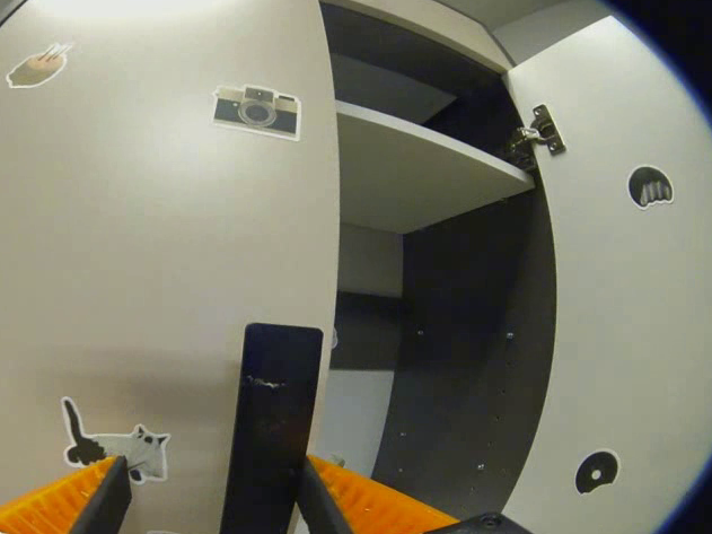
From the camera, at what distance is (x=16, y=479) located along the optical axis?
7.8cm

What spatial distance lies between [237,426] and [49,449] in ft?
0.29

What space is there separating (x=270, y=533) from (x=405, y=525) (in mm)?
68

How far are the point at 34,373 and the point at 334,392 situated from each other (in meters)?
0.40

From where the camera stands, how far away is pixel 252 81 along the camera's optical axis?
16.6 cm

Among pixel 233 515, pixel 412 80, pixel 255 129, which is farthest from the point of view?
pixel 412 80

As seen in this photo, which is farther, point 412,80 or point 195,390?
point 412,80

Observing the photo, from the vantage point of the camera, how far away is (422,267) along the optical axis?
50.1 centimetres

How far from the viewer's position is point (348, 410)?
0.46 m

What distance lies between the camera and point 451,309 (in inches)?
17.33

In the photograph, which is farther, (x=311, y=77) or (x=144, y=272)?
(x=311, y=77)

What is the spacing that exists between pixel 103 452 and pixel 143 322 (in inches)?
2.73

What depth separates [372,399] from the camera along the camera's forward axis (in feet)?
1.58

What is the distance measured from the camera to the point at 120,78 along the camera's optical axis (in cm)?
13.5

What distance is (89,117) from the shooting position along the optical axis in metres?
0.12

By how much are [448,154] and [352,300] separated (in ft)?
0.85

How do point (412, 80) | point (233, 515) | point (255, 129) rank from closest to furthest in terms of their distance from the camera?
point (233, 515) < point (255, 129) < point (412, 80)

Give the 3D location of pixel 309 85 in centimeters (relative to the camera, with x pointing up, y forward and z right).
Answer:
(11.6, 18.2, -1.6)

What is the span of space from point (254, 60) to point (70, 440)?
24.1cm

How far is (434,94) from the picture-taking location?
1.374 ft

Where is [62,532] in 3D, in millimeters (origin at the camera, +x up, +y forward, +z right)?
(-84, 47, -70)

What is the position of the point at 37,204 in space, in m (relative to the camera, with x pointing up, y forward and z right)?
(0.036, 0.107, -0.130)

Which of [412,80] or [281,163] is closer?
[281,163]
